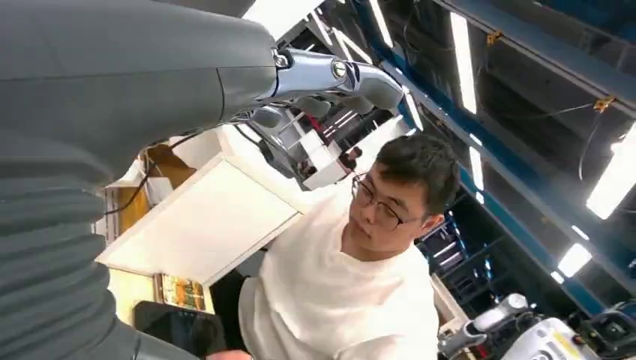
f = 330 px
Query: From the viewpoint of this shot, is the spot at pixel (252,148) under 0.4 m away?
Result: no
Query: Depth of the spot at pixel (493,337) from the viewer? Use metres.
Result: 1.754 m
Query: In this picture, how far from the camera is the spot at pixel (164,207)? Use metres.
Result: 0.421 m
